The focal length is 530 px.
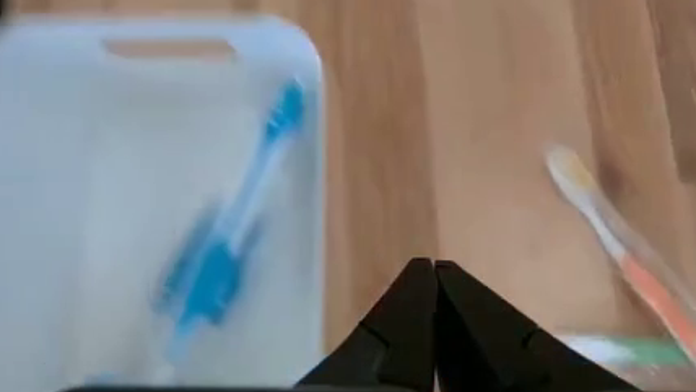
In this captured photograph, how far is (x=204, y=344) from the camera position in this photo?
26.5 cm

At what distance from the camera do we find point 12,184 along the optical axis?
0.23 metres

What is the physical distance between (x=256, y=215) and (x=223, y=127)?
0.05m

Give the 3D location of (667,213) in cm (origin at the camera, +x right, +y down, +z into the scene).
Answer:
(16.7, 1.0, 26.4)

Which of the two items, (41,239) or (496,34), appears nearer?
(41,239)

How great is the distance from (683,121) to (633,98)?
0.03m

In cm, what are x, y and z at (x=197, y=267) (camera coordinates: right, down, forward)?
(-7.1, 3.4, 25.7)

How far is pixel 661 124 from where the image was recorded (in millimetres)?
273

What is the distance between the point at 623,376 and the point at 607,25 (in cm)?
18.9

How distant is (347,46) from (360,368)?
252 mm

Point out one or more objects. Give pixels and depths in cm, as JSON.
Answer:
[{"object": "trays", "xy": [108, 205], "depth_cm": 27.5}]

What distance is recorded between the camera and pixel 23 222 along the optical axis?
242 mm

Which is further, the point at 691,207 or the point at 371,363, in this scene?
the point at 691,207

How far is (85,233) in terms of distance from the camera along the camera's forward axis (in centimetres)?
27.2

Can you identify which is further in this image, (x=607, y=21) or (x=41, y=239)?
(x=607, y=21)

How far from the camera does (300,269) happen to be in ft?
0.89

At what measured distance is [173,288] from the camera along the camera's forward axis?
0.858ft

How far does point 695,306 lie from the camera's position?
25.5 centimetres
